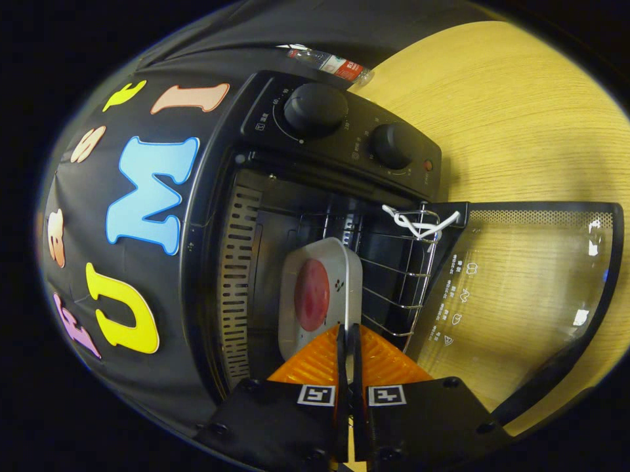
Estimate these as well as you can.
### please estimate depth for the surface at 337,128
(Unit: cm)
Roughly 10.6 centimeters from the viewpoint.

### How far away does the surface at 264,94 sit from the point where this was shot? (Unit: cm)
I'd estimate 9.0 centimeters.

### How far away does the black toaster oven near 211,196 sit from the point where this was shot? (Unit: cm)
Estimated at 10.0 centimeters.

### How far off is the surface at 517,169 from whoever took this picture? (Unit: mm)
95 millimeters or so.

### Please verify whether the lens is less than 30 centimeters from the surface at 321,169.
Yes

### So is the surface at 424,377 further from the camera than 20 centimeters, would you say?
No

